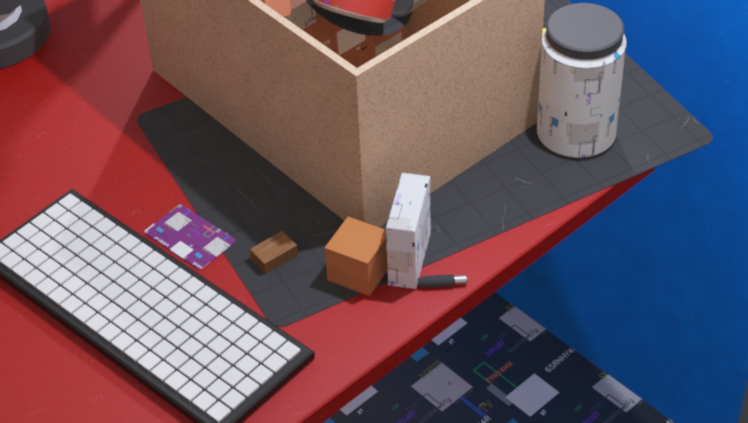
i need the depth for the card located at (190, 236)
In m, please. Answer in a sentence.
The depth is 1.6 m.

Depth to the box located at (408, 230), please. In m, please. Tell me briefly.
1.5 m, roughly.

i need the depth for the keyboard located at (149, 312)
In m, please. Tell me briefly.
Approximately 1.5 m.

